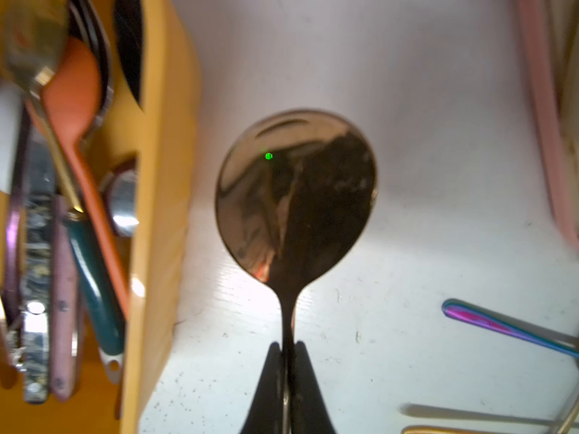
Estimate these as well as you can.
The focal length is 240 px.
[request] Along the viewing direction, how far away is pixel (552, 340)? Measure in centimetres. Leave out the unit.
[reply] 16.6
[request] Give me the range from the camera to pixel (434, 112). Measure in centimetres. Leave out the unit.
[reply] 13.3
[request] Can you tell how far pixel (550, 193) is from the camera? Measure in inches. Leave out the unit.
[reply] 5.6
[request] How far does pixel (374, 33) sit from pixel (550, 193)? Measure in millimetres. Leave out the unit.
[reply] 130
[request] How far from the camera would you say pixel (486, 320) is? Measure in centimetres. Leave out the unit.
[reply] 16.0
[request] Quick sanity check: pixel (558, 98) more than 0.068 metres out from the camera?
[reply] Yes.
